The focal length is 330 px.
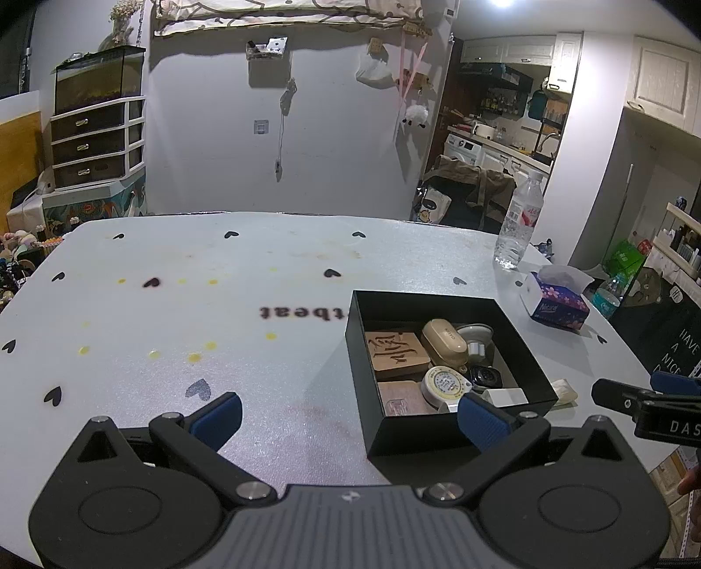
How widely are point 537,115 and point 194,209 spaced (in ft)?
9.360

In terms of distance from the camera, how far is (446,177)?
1.193 meters

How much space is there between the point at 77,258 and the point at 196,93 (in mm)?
827

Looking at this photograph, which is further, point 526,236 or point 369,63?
point 369,63

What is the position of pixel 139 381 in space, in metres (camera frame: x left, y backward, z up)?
(0.233, -0.305, -0.068)

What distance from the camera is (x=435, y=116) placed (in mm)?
1099

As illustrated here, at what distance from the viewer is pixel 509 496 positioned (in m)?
0.054

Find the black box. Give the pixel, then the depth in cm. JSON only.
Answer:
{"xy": [438, 431], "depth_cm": 27.2}

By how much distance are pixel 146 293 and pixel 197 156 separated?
90.2cm

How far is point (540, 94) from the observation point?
2033mm

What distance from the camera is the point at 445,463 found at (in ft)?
0.952

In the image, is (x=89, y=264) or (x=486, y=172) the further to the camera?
(x=486, y=172)

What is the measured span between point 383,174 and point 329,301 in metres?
0.969

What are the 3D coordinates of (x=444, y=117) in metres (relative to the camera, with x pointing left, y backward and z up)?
(-0.982, -2.822, 2.092)

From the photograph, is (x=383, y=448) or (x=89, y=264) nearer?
(x=383, y=448)

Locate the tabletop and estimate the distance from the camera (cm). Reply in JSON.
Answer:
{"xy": [175, 315], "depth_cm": 39.4}

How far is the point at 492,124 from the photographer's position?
2.747 meters

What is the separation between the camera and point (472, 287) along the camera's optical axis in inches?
22.32

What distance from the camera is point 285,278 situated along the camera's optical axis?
498 mm
